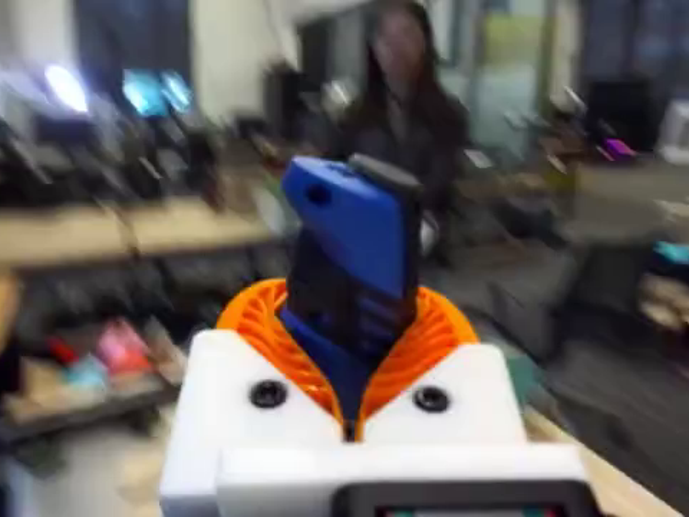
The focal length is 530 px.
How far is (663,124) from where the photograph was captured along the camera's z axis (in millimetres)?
4630

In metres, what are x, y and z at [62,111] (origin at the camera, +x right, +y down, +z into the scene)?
(-2.430, -1.270, 4.468)

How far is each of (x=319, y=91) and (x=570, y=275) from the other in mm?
3291

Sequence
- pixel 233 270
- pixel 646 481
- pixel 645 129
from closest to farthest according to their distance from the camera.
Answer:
pixel 646 481 < pixel 233 270 < pixel 645 129

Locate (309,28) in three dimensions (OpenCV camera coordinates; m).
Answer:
(-0.300, -1.961, 4.430)

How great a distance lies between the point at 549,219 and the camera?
17.361ft

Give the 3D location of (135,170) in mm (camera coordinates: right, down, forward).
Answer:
(-1473, -624, 3675)

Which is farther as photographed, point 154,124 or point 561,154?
point 561,154

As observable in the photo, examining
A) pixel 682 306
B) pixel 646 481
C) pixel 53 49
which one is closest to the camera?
pixel 646 481

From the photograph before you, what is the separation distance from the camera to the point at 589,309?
1849 mm

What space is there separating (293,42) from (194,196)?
190.5cm

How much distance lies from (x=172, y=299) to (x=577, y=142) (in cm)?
409.6

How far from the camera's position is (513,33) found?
15.817 ft

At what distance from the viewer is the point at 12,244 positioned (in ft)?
7.383

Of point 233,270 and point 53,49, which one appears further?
point 53,49

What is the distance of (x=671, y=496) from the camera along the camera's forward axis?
198.5 centimetres

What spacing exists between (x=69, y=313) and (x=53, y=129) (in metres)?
2.737

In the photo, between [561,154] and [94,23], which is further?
[561,154]

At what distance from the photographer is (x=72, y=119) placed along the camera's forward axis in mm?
4499

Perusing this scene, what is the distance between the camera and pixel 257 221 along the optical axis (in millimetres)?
2779

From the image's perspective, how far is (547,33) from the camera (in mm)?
4849

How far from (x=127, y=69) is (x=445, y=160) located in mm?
3813

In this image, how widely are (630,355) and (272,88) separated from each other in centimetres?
326.7
